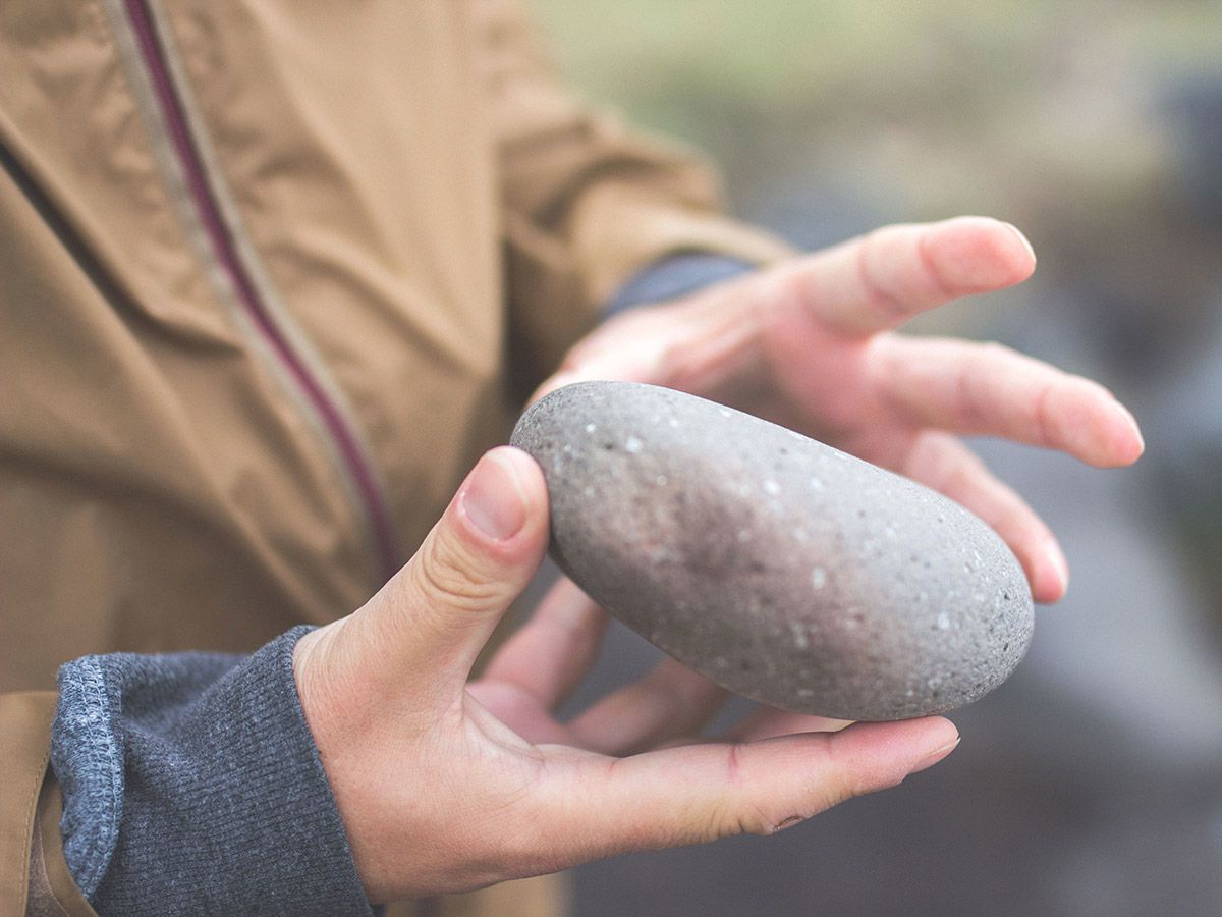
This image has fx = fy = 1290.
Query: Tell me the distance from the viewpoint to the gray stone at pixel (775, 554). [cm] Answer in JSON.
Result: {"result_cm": 24.7}
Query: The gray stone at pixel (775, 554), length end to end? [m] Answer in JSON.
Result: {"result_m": 0.108}
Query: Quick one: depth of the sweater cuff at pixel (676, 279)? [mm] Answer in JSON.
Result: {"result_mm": 415}
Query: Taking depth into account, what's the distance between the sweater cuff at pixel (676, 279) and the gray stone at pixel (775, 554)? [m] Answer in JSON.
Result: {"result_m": 0.185}
